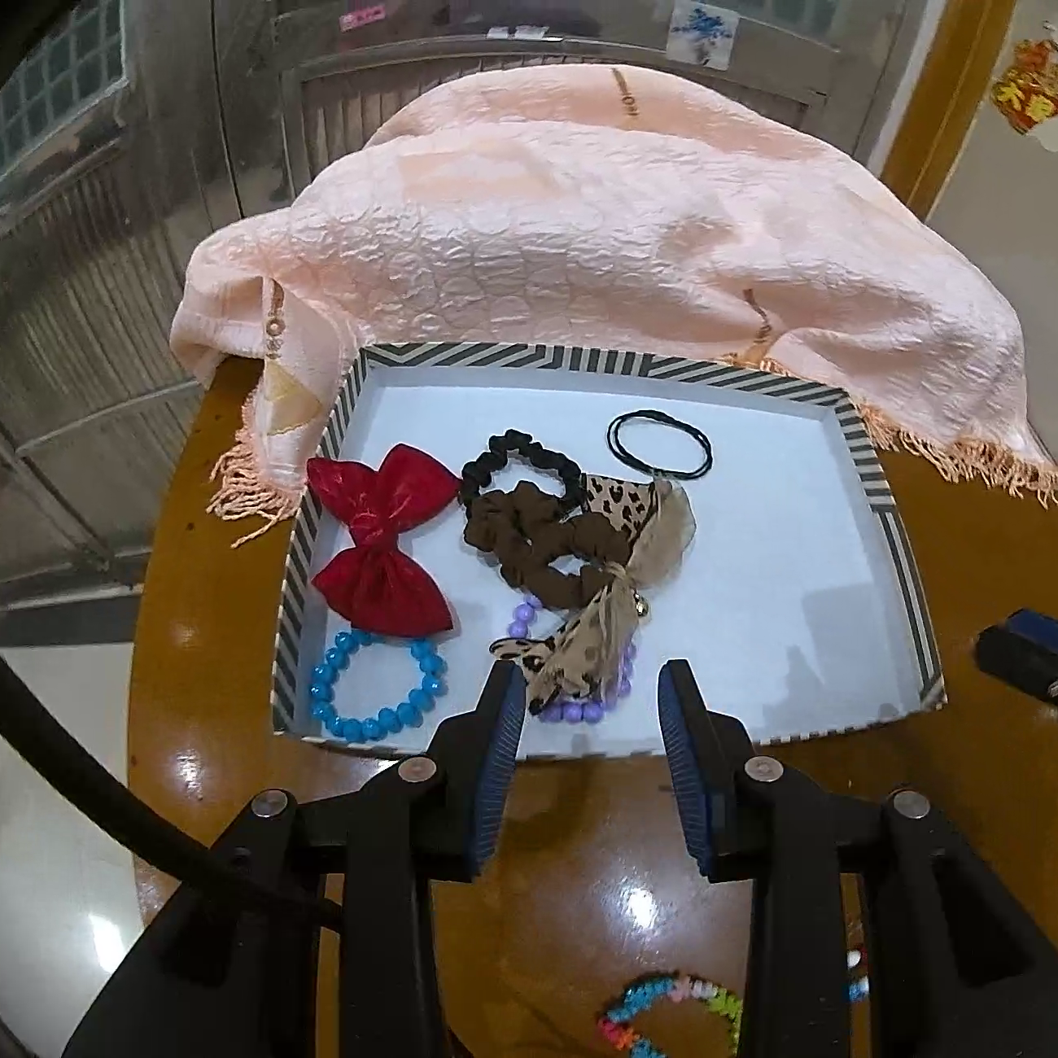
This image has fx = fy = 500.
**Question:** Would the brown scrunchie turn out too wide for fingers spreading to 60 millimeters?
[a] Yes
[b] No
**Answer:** b

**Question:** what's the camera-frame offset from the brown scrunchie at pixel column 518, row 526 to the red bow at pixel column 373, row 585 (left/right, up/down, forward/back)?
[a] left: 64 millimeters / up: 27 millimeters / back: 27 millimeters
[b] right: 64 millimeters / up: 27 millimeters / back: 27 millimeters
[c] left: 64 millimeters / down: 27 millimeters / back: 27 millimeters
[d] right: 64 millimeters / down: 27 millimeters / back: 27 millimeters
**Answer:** c

